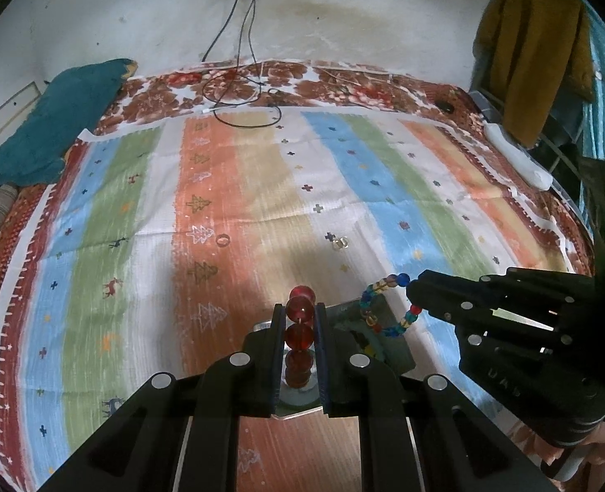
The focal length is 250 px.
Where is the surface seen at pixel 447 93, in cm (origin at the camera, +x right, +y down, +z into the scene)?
(67.8, -71.3, 88.8)

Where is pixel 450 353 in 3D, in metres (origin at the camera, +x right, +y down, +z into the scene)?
(0.200, 0.144, 0.278)

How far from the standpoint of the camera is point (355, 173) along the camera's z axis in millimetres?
494

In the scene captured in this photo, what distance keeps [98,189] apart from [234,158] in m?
0.299

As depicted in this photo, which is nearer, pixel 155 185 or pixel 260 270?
pixel 260 270

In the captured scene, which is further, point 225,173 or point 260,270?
point 225,173

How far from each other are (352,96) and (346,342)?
2.979 feet

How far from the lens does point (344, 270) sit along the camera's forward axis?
0.348 m

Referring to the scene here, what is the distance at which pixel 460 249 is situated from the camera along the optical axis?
40.6cm

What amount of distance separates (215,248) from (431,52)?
129.1 cm

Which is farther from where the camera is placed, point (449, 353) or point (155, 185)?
point (155, 185)

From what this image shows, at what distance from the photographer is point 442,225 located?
0.436 meters

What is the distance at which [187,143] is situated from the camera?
490 mm

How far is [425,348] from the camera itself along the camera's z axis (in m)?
0.281

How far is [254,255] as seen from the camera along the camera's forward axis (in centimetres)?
34.4

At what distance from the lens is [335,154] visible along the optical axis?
0.529 meters

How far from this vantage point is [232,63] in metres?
0.752

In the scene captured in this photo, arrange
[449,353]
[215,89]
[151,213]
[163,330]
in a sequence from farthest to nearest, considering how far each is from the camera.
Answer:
1. [215,89]
2. [151,213]
3. [449,353]
4. [163,330]

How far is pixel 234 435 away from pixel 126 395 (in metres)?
0.259

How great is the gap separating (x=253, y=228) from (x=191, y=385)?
31.8 cm

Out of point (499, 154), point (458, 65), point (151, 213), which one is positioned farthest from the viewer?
point (458, 65)

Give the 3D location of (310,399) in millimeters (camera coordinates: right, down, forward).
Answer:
(10, 163, 236)

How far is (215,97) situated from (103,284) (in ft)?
2.057
